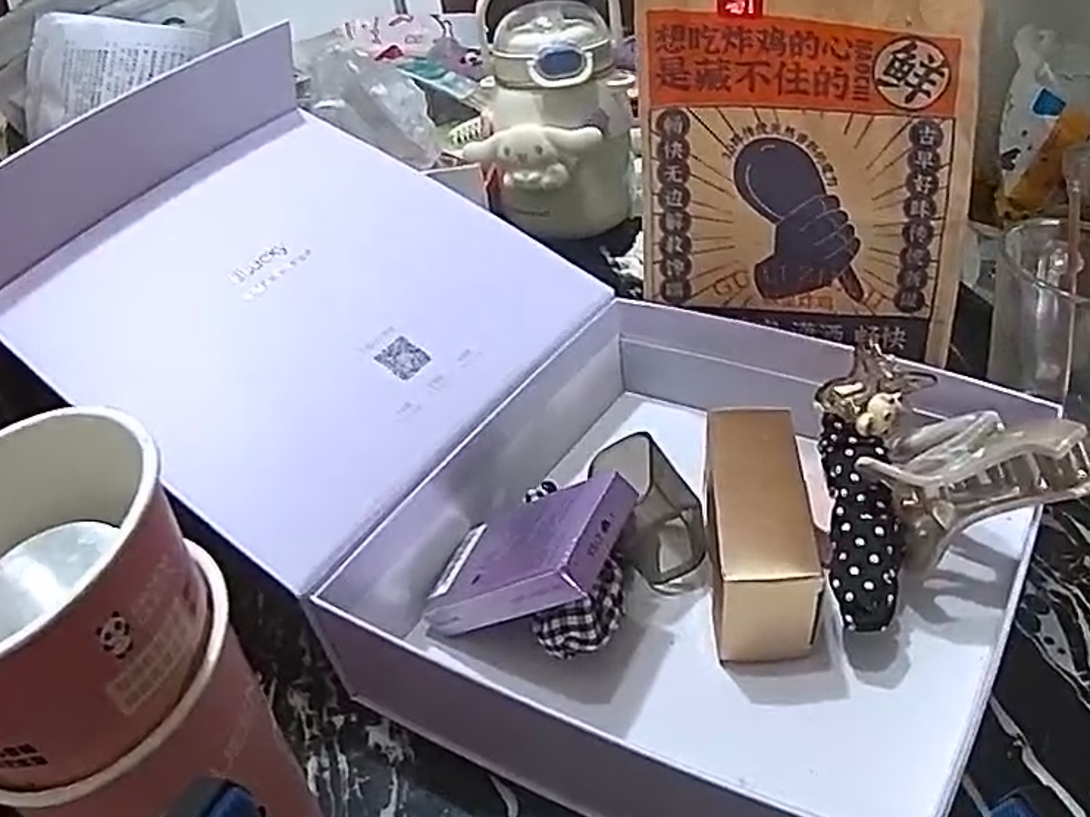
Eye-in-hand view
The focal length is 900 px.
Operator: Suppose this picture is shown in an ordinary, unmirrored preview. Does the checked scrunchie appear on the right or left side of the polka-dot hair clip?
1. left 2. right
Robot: 1
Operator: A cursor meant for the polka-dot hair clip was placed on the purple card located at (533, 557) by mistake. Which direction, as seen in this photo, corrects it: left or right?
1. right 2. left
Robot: 1
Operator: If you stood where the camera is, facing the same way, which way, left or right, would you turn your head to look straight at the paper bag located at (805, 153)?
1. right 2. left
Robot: 1
